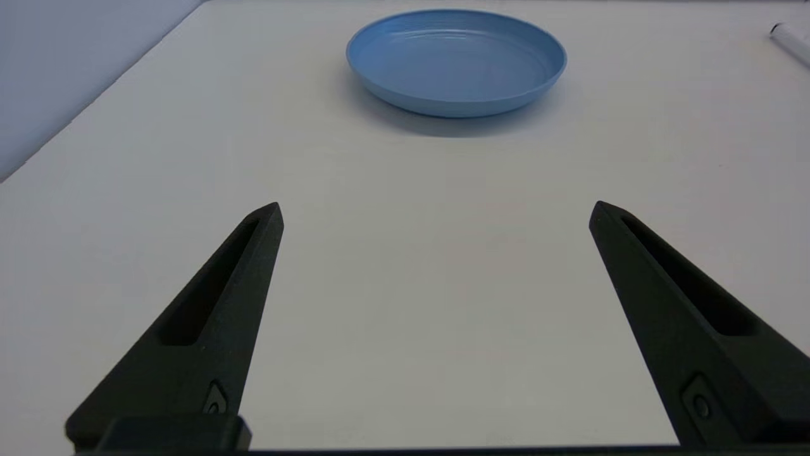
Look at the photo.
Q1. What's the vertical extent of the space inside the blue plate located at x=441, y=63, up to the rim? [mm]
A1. 21 mm

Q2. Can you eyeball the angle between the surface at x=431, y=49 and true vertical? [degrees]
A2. 85°

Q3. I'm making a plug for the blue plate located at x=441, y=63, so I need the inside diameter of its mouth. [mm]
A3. 193 mm

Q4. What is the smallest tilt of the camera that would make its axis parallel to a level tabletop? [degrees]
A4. 45°

